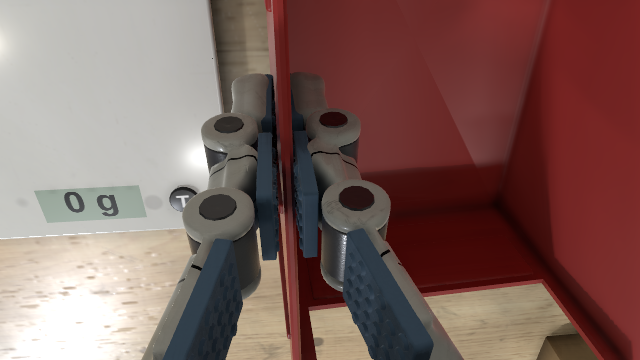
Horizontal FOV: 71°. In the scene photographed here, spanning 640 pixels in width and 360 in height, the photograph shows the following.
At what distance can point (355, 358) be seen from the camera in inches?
16.11

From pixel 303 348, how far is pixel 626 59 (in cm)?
18.4

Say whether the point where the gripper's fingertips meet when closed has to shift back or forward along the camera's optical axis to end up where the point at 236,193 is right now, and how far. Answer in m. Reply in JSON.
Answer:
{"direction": "back", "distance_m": 0.041}

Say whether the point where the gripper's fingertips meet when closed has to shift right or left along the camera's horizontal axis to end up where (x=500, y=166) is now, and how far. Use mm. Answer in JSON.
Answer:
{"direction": "right", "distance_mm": 123}

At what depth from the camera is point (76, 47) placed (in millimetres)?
223

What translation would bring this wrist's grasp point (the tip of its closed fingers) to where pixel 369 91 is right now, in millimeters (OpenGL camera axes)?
(38, 31, -97)

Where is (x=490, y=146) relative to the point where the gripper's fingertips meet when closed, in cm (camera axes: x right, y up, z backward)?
(11.3, 0.5, -12.8)

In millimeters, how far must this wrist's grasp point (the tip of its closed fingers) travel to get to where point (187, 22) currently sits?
117

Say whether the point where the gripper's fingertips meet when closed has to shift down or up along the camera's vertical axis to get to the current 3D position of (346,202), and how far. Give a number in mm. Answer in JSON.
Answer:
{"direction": "down", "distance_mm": 20}

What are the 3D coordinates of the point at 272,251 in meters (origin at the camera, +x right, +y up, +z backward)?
(-0.012, -0.018, -0.110)

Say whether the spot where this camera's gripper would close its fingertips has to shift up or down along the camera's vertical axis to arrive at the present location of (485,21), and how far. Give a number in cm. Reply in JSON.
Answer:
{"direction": "up", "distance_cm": 6.4}

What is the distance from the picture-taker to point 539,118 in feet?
0.790

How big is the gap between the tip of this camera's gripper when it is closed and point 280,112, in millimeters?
34

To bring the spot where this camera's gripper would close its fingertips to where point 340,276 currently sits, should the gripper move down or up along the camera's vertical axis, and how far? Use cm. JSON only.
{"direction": "down", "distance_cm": 3.7}

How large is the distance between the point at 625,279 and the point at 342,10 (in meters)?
0.174

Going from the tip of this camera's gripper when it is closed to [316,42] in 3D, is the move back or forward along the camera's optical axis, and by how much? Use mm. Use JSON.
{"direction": "forward", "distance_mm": 79}

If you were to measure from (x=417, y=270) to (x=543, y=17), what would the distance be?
0.477 feet

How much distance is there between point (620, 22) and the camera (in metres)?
0.184

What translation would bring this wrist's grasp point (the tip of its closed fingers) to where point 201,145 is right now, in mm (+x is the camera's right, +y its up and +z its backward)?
(-56, 5, -120)

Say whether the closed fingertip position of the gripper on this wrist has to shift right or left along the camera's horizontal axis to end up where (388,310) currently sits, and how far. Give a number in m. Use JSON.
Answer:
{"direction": "right", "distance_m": 0.024}
